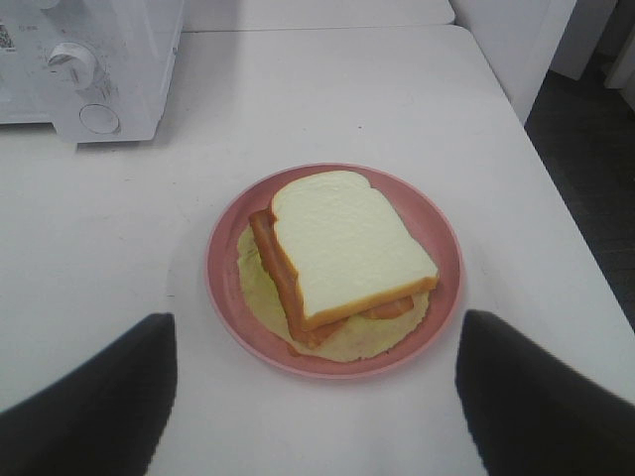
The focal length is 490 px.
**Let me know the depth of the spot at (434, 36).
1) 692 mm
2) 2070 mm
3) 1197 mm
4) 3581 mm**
1)

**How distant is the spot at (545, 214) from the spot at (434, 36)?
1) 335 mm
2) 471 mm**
1)

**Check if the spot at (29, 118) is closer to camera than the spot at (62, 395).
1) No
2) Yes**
1)

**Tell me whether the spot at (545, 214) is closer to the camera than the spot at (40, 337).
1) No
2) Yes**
1)

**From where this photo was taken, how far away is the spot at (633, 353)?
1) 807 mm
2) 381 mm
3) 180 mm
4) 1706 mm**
2)

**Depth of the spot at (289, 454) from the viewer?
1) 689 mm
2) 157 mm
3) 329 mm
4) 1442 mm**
3)

